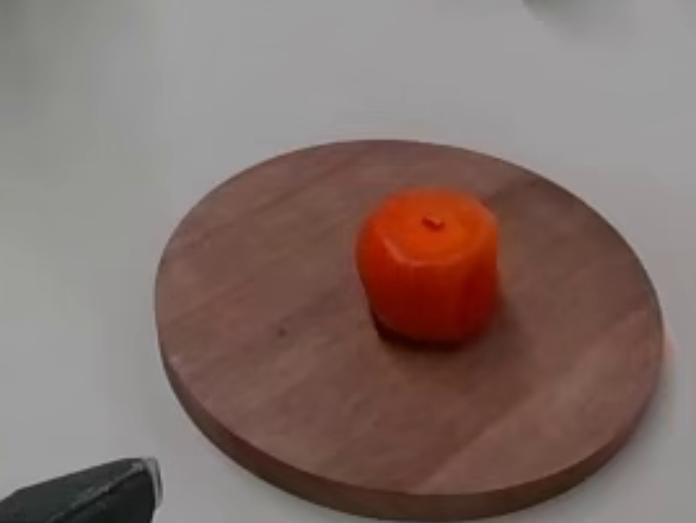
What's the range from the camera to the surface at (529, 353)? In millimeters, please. approximately 268 millimeters
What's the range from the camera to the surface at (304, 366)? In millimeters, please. approximately 261 millimeters
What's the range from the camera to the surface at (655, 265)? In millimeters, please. approximately 316 millimeters
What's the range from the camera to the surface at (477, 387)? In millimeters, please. approximately 258 millimeters
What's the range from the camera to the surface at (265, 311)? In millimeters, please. approximately 275 millimeters
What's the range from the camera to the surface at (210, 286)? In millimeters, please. approximately 282 millimeters
